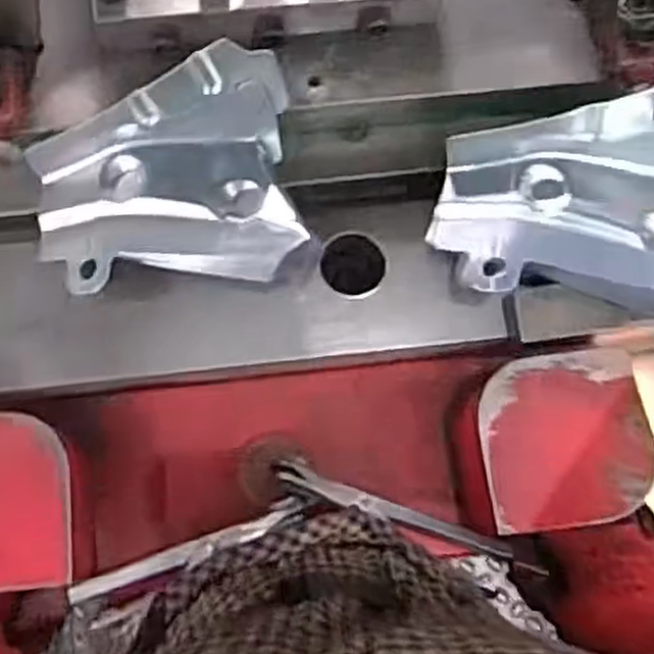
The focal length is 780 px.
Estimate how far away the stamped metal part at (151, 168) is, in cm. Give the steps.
Endpoints: (24, 161), (282, 161)
Actual size: about 18.7 cm
Size in the image = 282 - 24 = 258 px
Depth = focal length * actual size / size in the image = 780 * 18.7 / 258 = 56.5 cm
